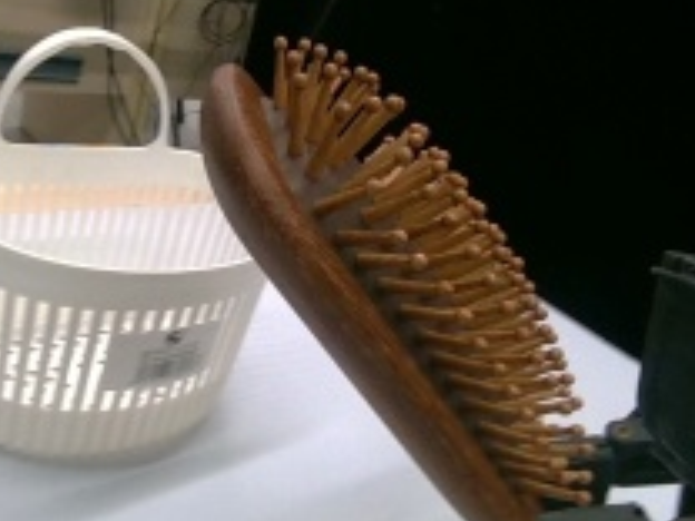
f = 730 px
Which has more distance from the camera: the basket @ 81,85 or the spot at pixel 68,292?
The basket @ 81,85

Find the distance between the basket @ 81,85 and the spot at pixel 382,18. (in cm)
~68.0 centimetres

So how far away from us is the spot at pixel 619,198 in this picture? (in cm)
~135.2 centimetres

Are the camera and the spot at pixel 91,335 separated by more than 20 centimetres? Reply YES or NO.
YES

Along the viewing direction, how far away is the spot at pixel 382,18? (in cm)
~156.4 centimetres

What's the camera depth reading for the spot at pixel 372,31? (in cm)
~156.5 centimetres

